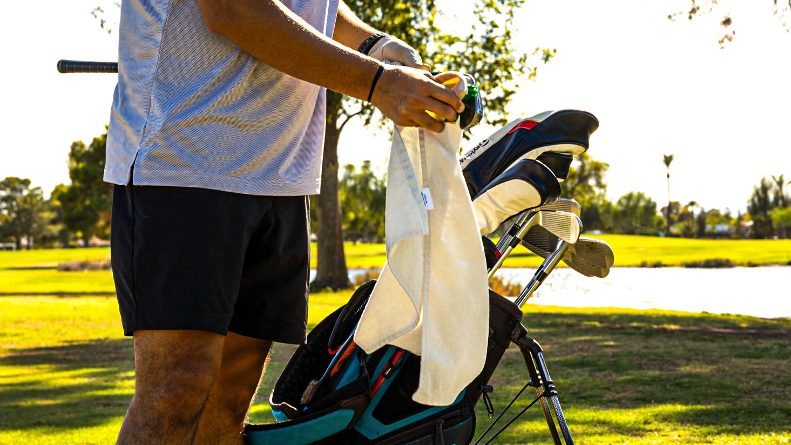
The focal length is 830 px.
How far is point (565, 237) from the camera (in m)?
2.514
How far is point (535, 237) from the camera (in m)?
2.471
